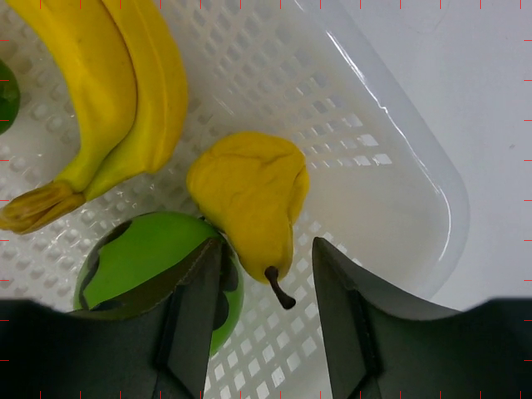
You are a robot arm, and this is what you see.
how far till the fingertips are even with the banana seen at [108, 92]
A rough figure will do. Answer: 3 cm
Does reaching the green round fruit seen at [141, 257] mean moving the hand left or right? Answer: left
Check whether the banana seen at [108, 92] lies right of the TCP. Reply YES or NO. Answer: NO
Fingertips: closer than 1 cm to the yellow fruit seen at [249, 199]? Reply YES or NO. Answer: NO
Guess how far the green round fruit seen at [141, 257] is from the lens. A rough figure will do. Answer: 14 cm
